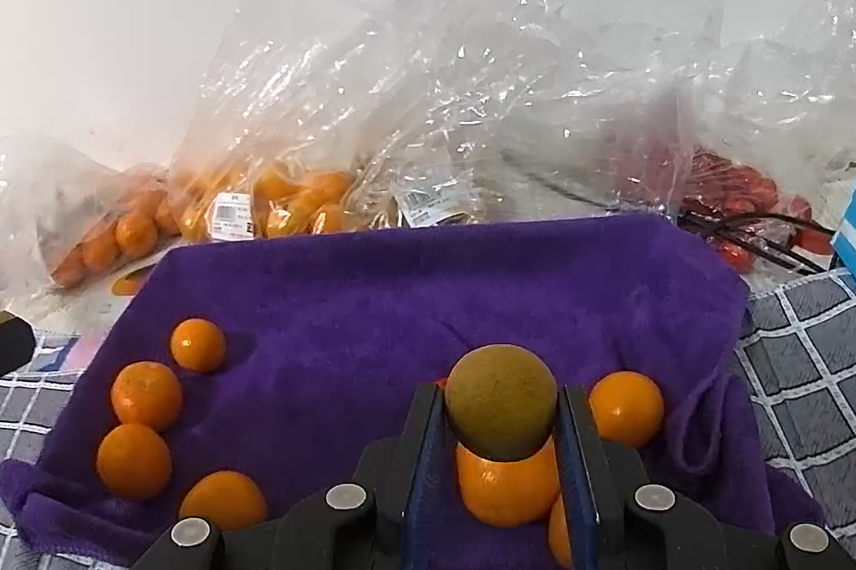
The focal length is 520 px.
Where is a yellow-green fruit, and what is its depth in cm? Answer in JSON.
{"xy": [501, 388], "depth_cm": 11.0}
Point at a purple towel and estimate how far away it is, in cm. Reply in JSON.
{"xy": [334, 328], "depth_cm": 28.2}
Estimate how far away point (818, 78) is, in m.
0.314
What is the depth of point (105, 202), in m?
0.330
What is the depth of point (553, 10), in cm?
19.4
